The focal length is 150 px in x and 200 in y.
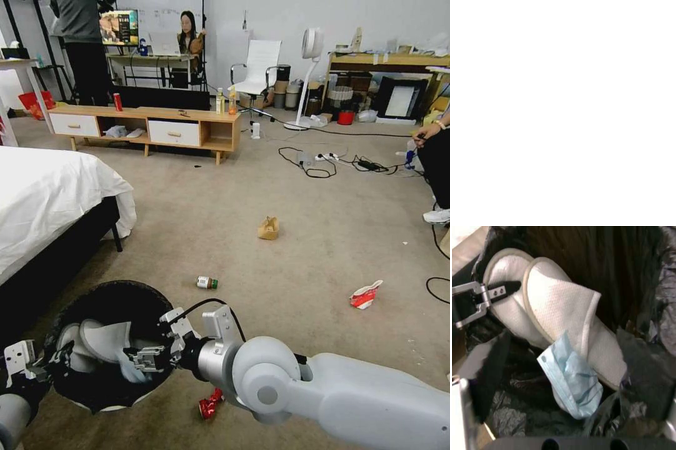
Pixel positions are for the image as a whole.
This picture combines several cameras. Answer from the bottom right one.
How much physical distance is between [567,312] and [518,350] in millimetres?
105

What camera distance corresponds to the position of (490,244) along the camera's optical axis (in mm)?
215

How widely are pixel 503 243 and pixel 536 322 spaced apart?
10.6 centimetres

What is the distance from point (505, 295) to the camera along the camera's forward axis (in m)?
0.236

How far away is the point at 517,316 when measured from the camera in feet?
0.842

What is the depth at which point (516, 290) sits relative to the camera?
0.247 m

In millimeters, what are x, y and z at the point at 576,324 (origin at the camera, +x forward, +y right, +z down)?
(276, 22, -19)

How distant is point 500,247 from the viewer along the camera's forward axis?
0.745 ft

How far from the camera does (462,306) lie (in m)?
0.200

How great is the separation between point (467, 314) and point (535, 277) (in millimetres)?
114

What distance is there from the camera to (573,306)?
10.58 inches

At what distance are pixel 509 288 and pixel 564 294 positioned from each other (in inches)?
3.60

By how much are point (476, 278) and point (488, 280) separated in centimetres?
1.7

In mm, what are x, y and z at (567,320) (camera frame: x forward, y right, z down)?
(270, 6, -23)

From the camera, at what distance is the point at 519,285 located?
24.9cm

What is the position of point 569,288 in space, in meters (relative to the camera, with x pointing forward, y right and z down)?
(0.260, 0.009, -0.064)

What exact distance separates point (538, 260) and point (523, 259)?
26 millimetres

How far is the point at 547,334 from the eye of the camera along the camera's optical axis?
0.263 metres
